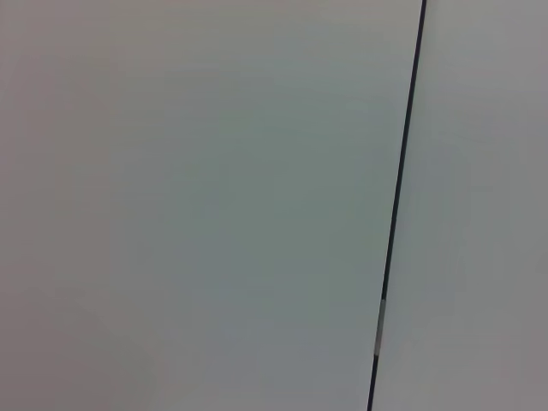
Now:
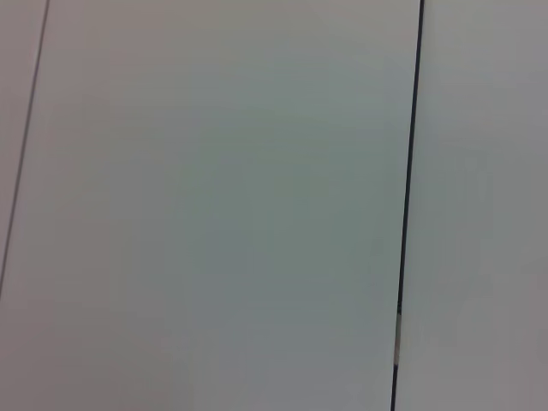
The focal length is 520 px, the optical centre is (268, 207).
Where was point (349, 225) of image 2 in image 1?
[333, 199]
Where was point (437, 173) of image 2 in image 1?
[436, 146]
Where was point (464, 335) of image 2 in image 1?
[453, 328]
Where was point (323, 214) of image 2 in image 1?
[305, 185]
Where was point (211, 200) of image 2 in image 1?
[179, 162]
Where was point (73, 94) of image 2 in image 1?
[30, 32]
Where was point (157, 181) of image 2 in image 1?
[120, 137]
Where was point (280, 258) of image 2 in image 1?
[254, 231]
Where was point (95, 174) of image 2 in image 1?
[49, 123]
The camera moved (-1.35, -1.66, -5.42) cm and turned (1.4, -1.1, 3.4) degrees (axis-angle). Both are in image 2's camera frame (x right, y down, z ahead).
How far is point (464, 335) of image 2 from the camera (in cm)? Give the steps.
Match in image 1: (453, 328)
Lens distortion: small
With the camera's turn undone = (453, 328) rotated by (-1.4, 1.1, -3.4) degrees = (473, 331)
Parallax in x = 473 - 464 = 9 px, too small to triangulate
Depth by eye: about 47.6 cm
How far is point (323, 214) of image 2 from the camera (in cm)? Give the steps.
Match in image 1: (305, 185)
Lens distortion: small
With the camera's turn undone = (305, 185) rotated by (-1.4, 1.1, -3.4) degrees = (314, 195)
Parallax in y = 195 - 214 = -19 px
Pixels from centre = 195 - 207 = -12 px
Depth = (focal length * move down - pixels from centre * move ahead) / parallax = (520 * (-1.66) - (-12) * (-5.42)) / (-19) = (-863.2 - 65.04) / (-19) = -928.24 / (-19) = 48.9 cm
